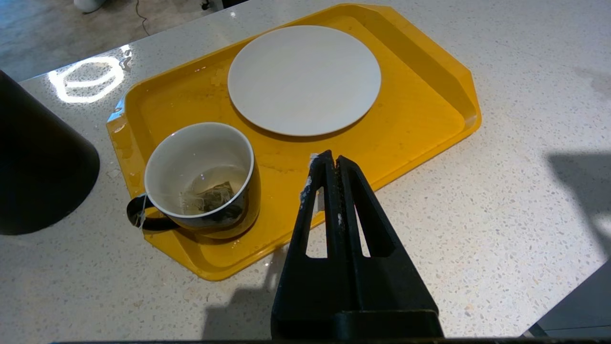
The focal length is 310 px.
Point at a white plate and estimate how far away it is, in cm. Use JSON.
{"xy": [304, 79], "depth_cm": 42.6}
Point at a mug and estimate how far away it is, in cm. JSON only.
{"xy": [202, 179], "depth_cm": 31.5}
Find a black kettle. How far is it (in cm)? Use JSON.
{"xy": [40, 162], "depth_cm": 30.0}
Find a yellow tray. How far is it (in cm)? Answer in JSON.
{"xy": [420, 119], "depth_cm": 40.1}
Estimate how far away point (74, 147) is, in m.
0.342
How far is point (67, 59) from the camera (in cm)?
172.2
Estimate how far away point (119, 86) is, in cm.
44.0
